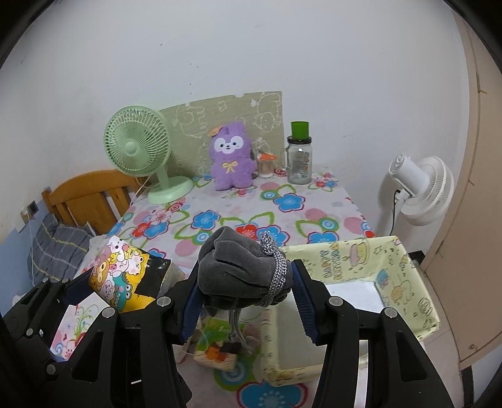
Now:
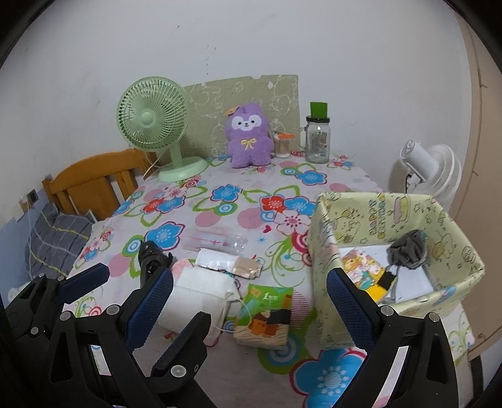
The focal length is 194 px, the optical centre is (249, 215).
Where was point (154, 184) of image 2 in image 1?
[144, 205]
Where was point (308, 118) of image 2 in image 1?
[289, 139]
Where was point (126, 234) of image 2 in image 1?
hidden
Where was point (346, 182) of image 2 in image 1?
[324, 206]
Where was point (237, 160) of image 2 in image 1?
[219, 183]
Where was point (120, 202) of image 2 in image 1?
[116, 216]
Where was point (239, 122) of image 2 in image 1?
[221, 145]
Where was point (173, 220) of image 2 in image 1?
[157, 247]
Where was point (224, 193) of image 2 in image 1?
[204, 220]
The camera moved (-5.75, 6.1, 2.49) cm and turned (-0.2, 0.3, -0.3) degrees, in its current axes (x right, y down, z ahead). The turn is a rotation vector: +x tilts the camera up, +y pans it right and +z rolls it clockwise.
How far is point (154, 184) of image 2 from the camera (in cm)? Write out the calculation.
In image 1: (144, 205)
Lens distortion: too large to triangulate
Depth ≈ 55.6 cm
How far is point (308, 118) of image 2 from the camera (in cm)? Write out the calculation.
In image 1: (289, 139)
Lens distortion: too large to triangulate
Depth ≈ 48.8 cm
